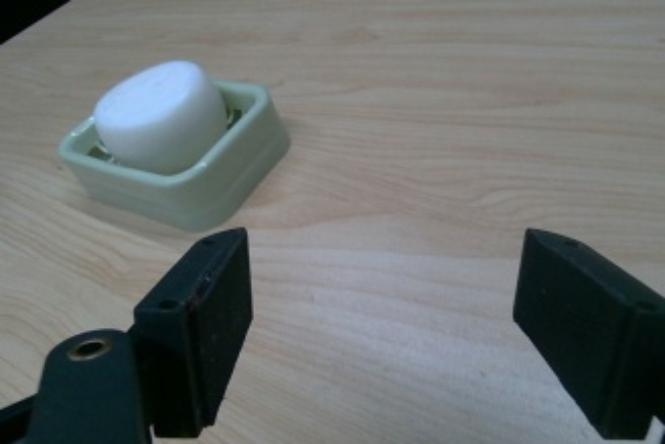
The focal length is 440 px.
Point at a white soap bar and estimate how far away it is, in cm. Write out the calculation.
Position in the image: (159, 116)
Edge pixels: (107, 151), (217, 90)
Span in pixels = √((217 - 107)² + (151 - 90)²) = 126 px
True span ≈ 6.5 cm
Distance = focal length × true span / span in pixels = 440 × 6.5 / 126 = 22.7 cm
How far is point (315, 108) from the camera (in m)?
0.279
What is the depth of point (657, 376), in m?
0.068
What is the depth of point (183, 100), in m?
0.221
